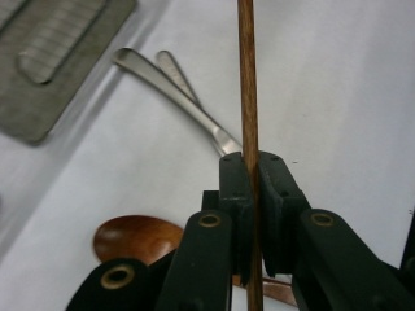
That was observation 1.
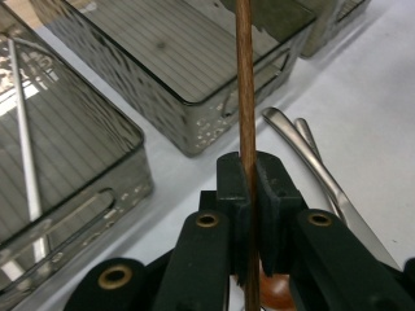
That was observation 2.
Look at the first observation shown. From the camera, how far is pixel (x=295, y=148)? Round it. About 8 inches.
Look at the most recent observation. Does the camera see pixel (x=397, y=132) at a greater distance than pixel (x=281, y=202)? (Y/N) Y.
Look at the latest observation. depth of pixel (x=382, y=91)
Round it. About 12 inches.
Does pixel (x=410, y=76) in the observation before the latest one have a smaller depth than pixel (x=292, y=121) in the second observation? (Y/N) Y.
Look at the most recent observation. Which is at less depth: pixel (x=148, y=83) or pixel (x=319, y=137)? Pixel (x=148, y=83).
